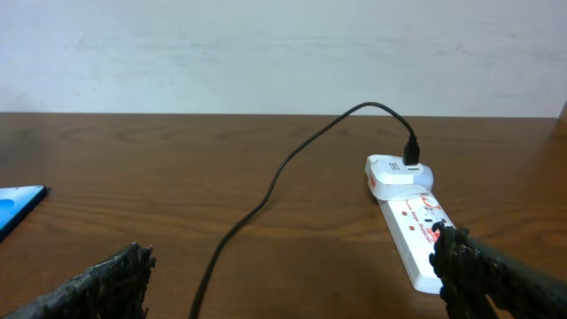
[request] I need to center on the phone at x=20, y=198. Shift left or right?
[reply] left
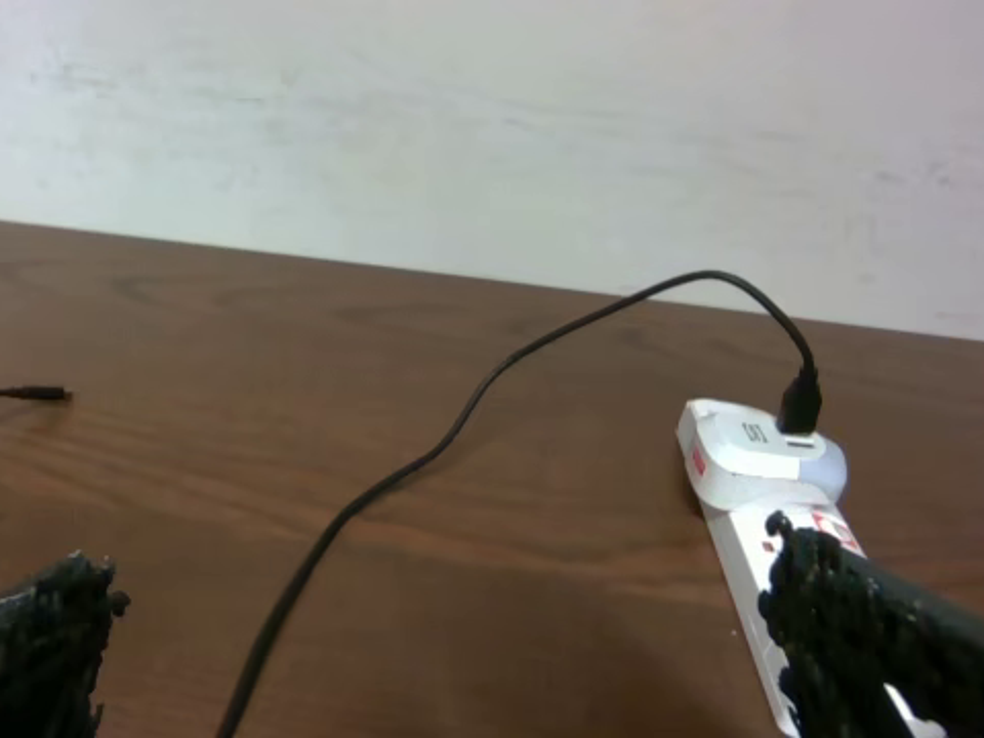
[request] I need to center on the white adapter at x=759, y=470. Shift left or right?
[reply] right
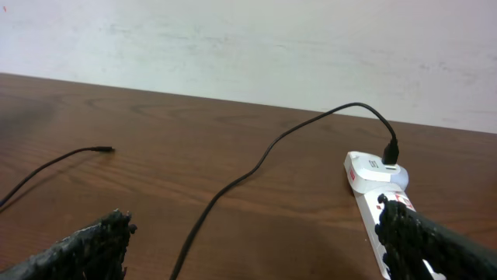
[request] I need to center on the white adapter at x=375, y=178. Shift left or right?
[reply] right
